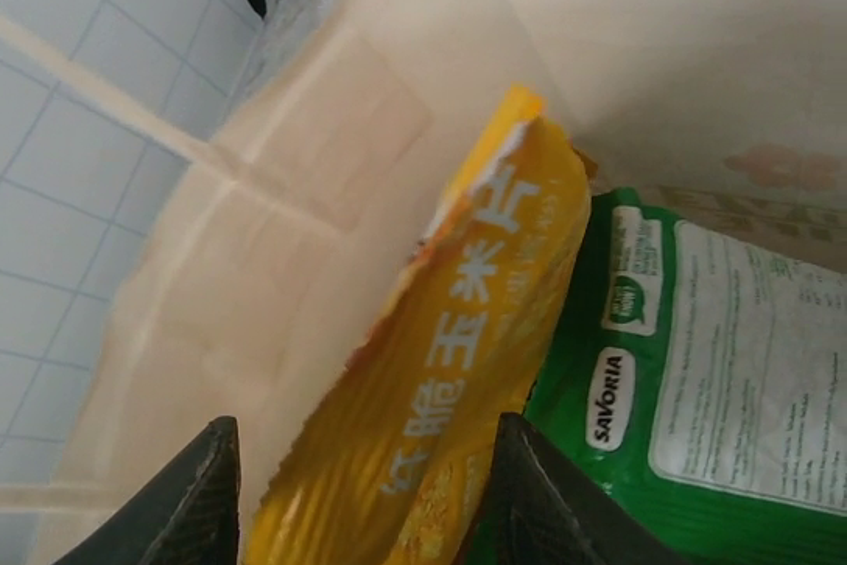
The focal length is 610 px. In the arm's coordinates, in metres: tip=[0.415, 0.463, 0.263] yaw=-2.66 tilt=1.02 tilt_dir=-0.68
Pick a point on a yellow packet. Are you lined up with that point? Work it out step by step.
Yellow packet: at (371, 503)
Going straight down, the gripper lands at: (367, 447)
Error right in the image ≈ 0.000 m
Error up in the image ≈ -0.008 m
Image right, in the arm's axes = (cos(yaw), sin(yaw)) = (cos(-2.66), sin(-2.66)) = (-0.886, -0.463)
Image up, in the arm's axes = (-sin(yaw), cos(yaw)) = (0.463, -0.886)
Move = error right · image right + error up · image up = 0.000 · (-0.886, -0.463) + (-0.008) · (0.463, -0.886) = (-0.004, 0.007) m
Target = tip + move = (0.415, 0.463) + (-0.004, 0.007) = (0.411, 0.470) m
Distance to move = √((-0.004)² + 0.007²) = 0.008 m
Lined up (within 0.02 m)? 0.008 < 0.02, so yes
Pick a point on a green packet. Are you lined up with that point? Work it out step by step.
Green packet: at (693, 383)
Going straight down, the gripper lands at: (367, 447)
Error right in the image ≈ 0.041 m
Error up in the image ≈ 0.017 m
Image right, in the arm's axes = (cos(yaw), sin(yaw)) = (cos(-2.66), sin(-2.66)) = (-0.886, -0.463)
Image up, in the arm's axes = (-sin(yaw), cos(yaw)) = (0.463, -0.886)
Move = error right · image right + error up · image up = 0.041 · (-0.886, -0.463) + 0.017 · (0.463, -0.886) = (-0.028, -0.034) m
Target = tip + move = (0.415, 0.463) + (-0.028, -0.034) = (0.387, 0.429) m
Distance to move = √((-0.028)² + (-0.034)²) = 0.044 m
Lined up (within 0.02 m)? 0.044 ≥ 0.02, so no
